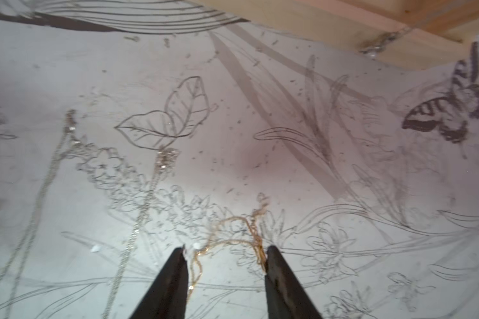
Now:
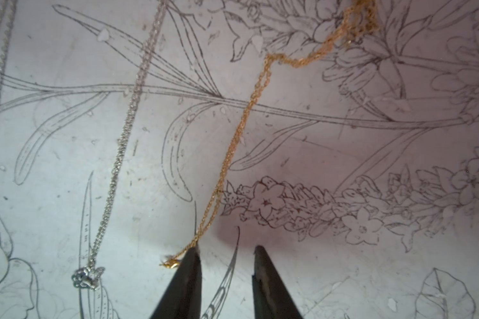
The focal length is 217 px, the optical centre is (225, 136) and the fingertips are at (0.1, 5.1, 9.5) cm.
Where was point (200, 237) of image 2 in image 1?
out of view
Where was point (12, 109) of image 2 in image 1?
[23, 300]
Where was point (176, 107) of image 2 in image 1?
[144, 289]
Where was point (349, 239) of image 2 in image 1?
out of view
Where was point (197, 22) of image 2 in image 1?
[158, 237]
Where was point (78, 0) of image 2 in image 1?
[80, 228]
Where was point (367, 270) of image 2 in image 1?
out of view
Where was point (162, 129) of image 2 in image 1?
[133, 304]
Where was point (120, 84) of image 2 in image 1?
[105, 277]
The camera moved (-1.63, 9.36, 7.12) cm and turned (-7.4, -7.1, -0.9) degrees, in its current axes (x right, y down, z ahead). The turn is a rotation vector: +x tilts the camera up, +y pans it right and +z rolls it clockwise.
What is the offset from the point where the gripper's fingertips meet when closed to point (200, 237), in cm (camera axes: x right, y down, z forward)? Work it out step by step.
Match in image 1: out of view, so can't triangulate
Estimated depth ≈ 11.4 cm
Right of the camera ≈ -1.3 cm
Down from the camera ≈ 4.9 cm
Offset = (right, down, depth) - fingertips = (-1.3, 4.9, 11.4) - (0.1, 5.1, 9.5) = (-1.4, -0.2, 1.9) cm
Between the fingers? no
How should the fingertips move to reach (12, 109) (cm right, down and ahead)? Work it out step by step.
Match in image 1: (23, 300)
Lens distortion: small, but non-square pixels can throw off triangulation
Estimated depth ≈ 10.4 cm
Right of the camera = (x - centre x) · depth / focal length = (12 - 225) · 10.4 / 217 = -10.2 cm
Down from the camera = (y - centre y) · depth / focal length = (109 - 136) · 10.4 / 217 = -1.3 cm
Offset = (right, down, depth) - fingertips = (-10.2, -1.3, 10.4) - (0.1, 5.1, 9.5) = (-10.3, -6.4, 0.9) cm
Between the fingers? no
